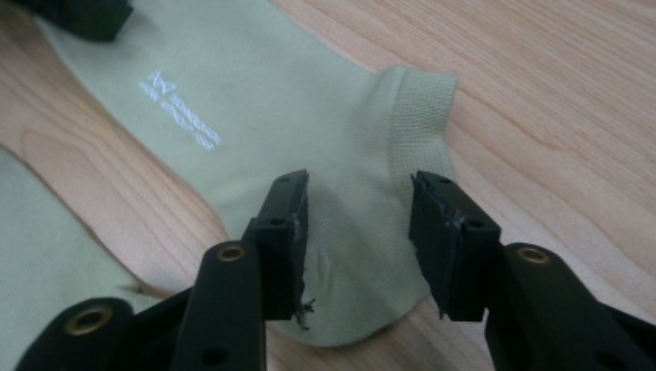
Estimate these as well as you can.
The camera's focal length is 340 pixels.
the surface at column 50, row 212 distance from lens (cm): 11.4
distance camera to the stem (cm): Can't see any stem.
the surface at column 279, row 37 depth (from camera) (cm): 14.0
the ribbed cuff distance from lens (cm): 10.2
